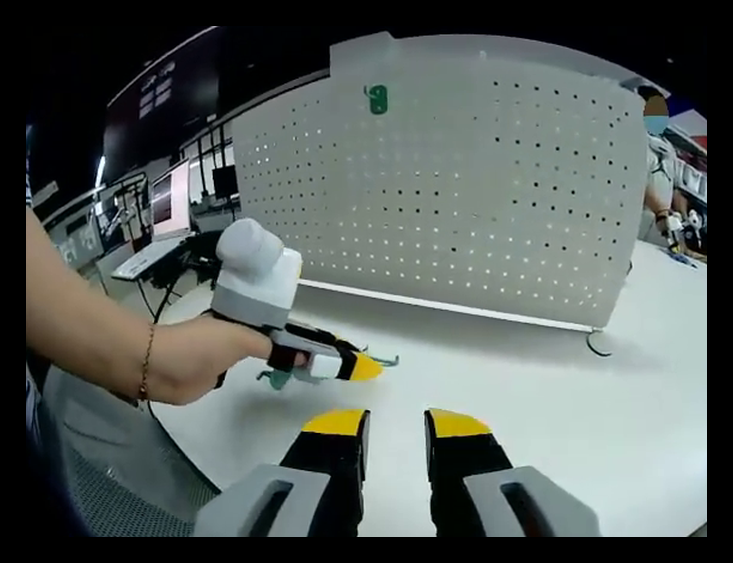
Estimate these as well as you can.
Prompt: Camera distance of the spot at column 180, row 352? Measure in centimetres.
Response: 13.4

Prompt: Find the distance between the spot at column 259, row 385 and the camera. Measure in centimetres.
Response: 27.7

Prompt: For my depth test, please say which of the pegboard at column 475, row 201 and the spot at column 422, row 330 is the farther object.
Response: spot at column 422, row 330

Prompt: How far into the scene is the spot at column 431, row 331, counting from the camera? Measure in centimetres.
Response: 34.0

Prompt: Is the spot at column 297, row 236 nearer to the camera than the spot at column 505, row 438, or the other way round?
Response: spot at column 505, row 438

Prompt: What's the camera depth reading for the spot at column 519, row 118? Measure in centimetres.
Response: 21.3

